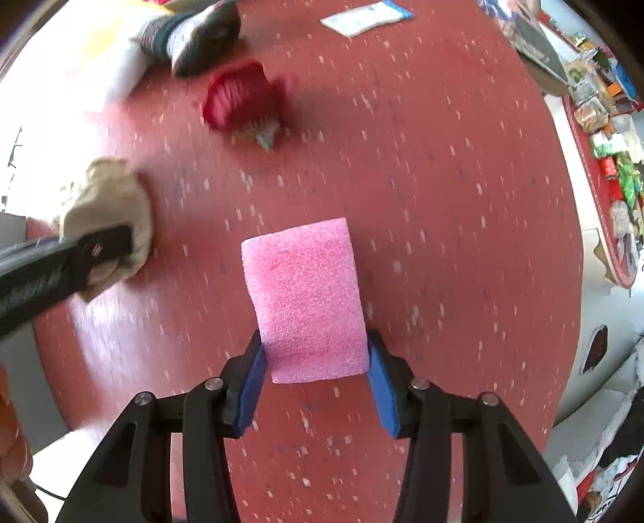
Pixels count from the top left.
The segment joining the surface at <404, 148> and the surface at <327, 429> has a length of 17.8 centimetres.
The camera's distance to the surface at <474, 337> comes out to 12.7 centimetres.
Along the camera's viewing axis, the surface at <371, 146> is 13.1 centimetres out.
